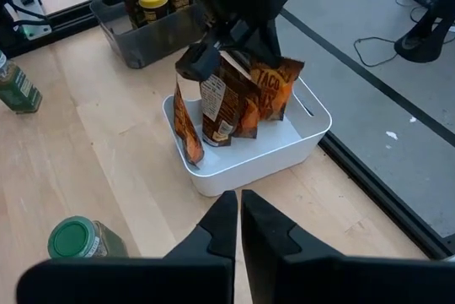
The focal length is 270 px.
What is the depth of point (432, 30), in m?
1.630
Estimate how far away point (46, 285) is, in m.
0.037
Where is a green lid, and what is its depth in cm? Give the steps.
Position in the image: (72, 236)
Edges: (49, 238), (95, 235)
Size in pixels = sqrt((95 - 49)^2 + (238 - 235)^2) = 46 px
True size ≈ 4.4 cm
Depth = focal length * true size / size in pixels = 270 * 4.4 / 46 = 25.8 cm
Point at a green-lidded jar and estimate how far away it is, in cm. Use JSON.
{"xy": [2, 76], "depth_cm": 41.4}
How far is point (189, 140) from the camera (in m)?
0.344
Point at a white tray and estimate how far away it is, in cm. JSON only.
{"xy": [272, 155], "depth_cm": 34.8}
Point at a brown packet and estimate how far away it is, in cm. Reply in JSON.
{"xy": [274, 80], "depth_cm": 36.5}
